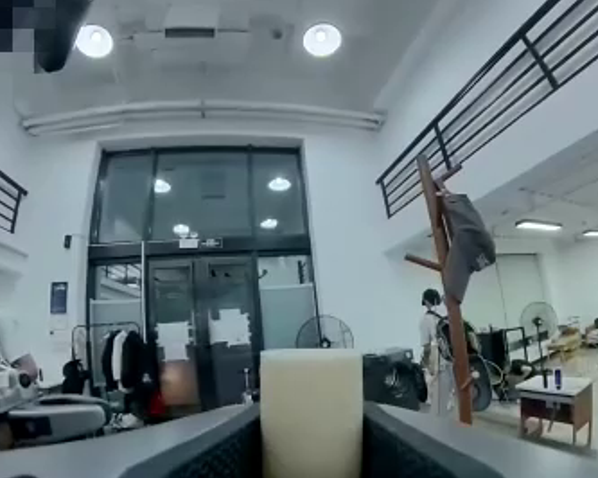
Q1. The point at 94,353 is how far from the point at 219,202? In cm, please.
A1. 304.3 centimeters.

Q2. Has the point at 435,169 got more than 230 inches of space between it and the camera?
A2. No.

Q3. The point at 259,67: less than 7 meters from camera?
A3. Yes.

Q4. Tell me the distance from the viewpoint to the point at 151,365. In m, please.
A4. 3.113 meters.

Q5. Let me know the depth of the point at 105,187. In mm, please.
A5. 4110 millimeters.

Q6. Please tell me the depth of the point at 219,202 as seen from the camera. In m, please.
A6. 4.412 meters.

